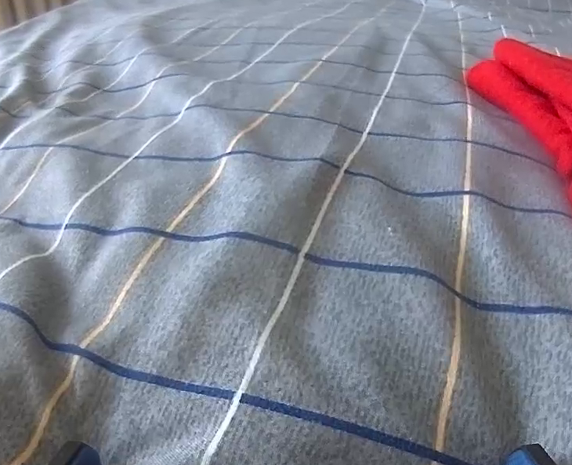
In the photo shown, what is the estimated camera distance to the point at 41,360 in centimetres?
11.5

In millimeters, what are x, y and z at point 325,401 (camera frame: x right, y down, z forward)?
(9, 38, 103)

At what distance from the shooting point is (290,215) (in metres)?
0.164

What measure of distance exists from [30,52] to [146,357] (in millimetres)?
486

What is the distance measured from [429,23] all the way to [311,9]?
0.506ft

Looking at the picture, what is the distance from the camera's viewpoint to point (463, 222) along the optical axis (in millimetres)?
158

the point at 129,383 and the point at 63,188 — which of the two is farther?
the point at 63,188

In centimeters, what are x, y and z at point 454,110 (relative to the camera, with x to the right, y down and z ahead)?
(9.1, -6.9, 25.0)

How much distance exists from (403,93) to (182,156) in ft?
0.457

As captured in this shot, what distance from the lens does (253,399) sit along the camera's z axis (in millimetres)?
105

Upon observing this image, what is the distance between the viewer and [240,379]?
11.0 cm

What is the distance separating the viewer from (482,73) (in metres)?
0.277

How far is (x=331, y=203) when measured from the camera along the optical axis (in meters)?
0.169

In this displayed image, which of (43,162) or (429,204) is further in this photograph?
(43,162)

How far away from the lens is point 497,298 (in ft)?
0.414

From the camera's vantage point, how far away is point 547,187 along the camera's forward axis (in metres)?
0.180

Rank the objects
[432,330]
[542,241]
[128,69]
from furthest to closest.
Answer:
[128,69] > [542,241] > [432,330]

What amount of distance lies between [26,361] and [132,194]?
3.47 inches

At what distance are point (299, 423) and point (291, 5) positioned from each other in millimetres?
614

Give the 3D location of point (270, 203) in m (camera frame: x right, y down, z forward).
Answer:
(-0.005, -0.010, 0.170)

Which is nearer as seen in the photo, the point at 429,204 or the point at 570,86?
the point at 429,204

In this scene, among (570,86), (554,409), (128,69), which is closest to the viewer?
(554,409)

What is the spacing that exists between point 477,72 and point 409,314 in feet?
0.724
